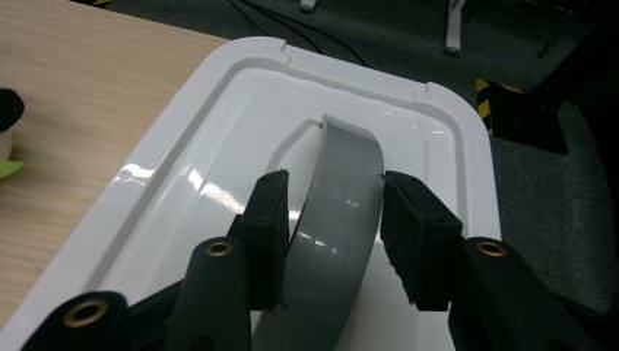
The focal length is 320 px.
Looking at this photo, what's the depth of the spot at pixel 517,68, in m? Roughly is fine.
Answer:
1.6 m.
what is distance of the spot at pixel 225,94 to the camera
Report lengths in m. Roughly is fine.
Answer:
0.3 m.
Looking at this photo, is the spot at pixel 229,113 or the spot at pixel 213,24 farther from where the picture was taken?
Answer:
The spot at pixel 213,24.
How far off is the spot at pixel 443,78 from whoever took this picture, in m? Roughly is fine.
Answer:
1.5 m.
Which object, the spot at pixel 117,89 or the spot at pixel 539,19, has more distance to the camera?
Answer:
The spot at pixel 539,19.
